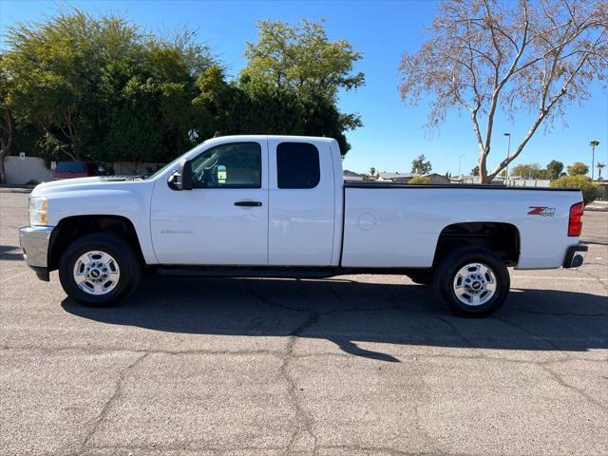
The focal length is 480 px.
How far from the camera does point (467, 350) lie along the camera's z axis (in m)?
4.79

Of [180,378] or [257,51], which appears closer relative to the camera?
[180,378]

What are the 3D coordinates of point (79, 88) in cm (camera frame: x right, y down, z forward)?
(-1348, -835, 2877)

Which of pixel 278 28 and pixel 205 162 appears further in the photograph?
pixel 278 28

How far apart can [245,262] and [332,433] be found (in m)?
2.81

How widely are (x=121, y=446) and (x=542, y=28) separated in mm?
15144

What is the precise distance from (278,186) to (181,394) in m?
2.72

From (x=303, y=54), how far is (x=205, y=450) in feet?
118

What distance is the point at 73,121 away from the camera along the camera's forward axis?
30.6 m

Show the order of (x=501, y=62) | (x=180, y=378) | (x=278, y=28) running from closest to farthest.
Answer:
(x=180, y=378)
(x=501, y=62)
(x=278, y=28)

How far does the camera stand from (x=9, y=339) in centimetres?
460

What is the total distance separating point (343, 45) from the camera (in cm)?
3681

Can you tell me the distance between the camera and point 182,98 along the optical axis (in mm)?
27297

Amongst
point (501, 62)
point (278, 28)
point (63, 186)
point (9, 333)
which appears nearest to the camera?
point (9, 333)

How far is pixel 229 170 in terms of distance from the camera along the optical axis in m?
5.69

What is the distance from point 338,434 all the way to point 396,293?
4059mm

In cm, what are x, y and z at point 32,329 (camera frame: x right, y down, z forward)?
(-277, 103, 490)

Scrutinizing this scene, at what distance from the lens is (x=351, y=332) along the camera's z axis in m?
5.14

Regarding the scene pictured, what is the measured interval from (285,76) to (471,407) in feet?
118

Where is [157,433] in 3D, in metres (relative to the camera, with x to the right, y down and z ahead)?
(-0.95, 1.33, 3.10)

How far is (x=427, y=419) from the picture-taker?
11.2 feet

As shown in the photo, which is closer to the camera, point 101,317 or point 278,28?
point 101,317

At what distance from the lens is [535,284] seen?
26.4 feet
